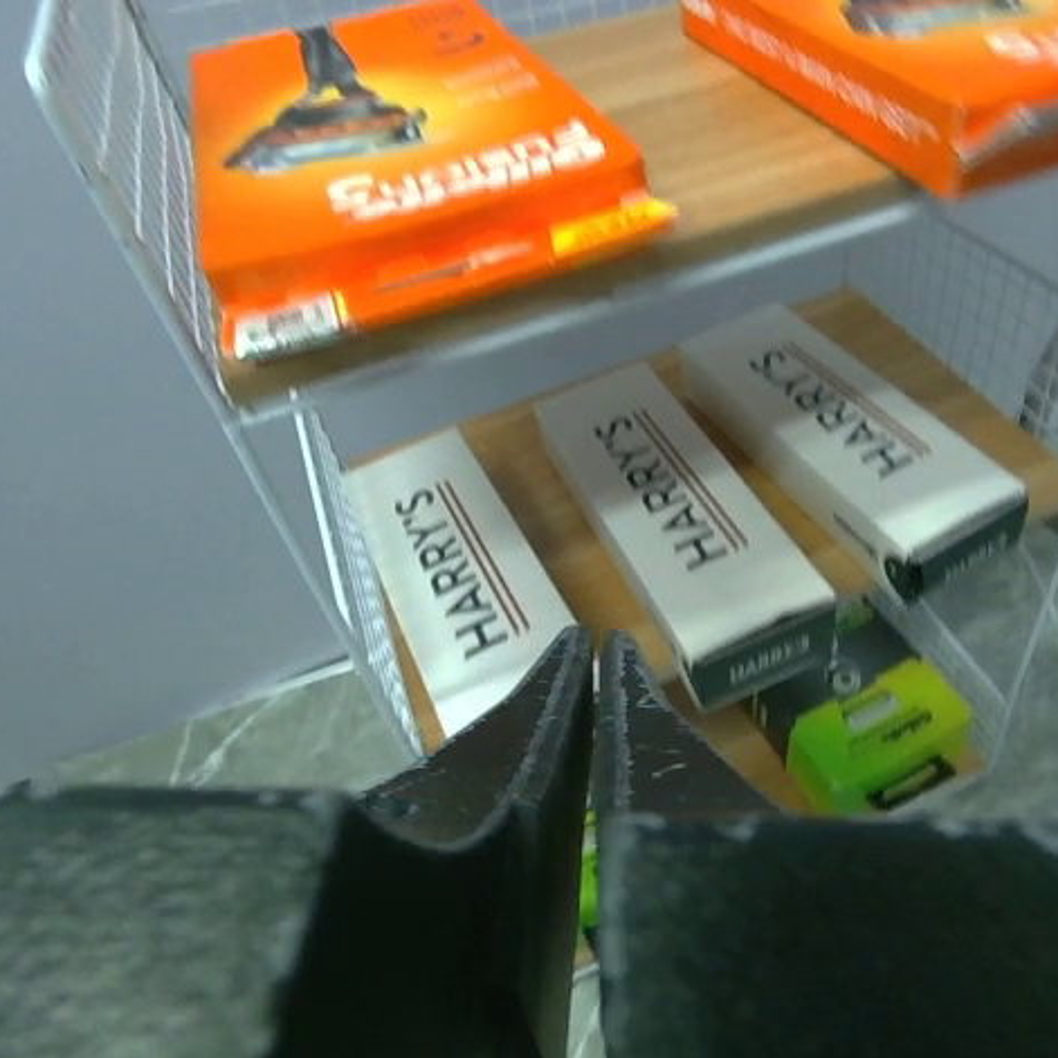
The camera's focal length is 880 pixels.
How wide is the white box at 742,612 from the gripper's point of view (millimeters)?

60 mm.

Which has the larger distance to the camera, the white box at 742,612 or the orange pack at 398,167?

The white box.

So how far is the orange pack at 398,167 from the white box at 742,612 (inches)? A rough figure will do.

7 in.

